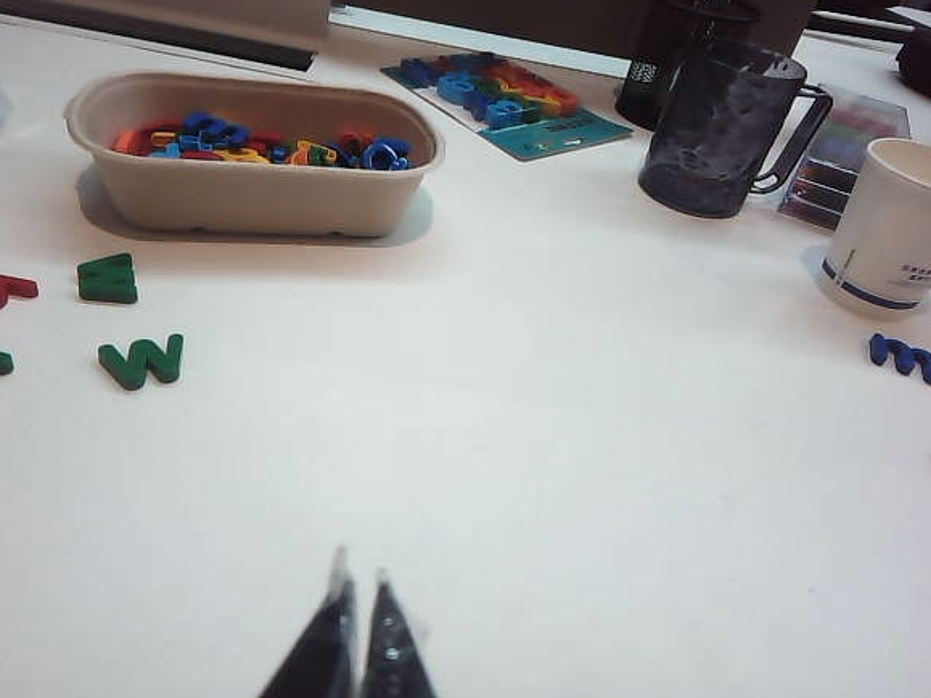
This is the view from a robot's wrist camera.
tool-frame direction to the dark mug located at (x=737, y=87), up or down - down
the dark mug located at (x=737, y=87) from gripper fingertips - 433 millimetres
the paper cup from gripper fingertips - 405 millimetres
